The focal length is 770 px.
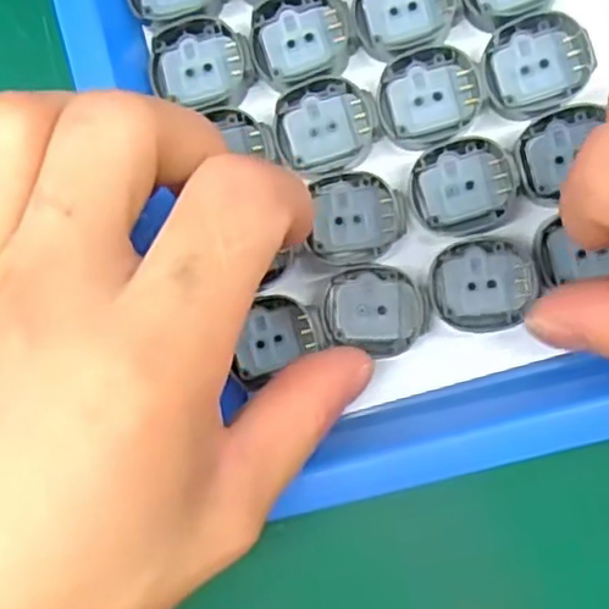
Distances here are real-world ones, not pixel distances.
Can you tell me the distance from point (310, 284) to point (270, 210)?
75 millimetres

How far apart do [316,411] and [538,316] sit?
0.06 metres

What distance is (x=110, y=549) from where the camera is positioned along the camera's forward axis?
143 mm

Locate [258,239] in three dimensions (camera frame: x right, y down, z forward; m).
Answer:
(-0.009, -0.012, 0.145)

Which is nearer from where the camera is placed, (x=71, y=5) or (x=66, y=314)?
(x=66, y=314)

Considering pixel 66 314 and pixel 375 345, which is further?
pixel 375 345

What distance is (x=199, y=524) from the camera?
15.5cm

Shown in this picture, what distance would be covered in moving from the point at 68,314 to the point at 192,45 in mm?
105

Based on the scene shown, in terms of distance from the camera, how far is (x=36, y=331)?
139 millimetres

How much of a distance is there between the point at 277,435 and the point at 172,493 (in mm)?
34

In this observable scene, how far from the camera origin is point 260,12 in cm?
21.0

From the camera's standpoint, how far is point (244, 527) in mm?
166

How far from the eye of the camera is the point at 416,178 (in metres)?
0.21

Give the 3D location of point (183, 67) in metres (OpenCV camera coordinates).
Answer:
(-0.034, -0.066, 0.214)

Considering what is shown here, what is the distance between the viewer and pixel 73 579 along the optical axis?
142 mm

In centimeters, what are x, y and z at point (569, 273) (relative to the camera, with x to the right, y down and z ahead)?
(7.1, -0.8, 20.6)

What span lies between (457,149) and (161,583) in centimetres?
13.0

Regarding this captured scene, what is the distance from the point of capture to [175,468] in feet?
0.47

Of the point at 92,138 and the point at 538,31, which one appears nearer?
the point at 92,138

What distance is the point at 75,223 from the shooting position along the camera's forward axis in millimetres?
144

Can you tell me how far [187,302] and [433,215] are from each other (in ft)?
0.31
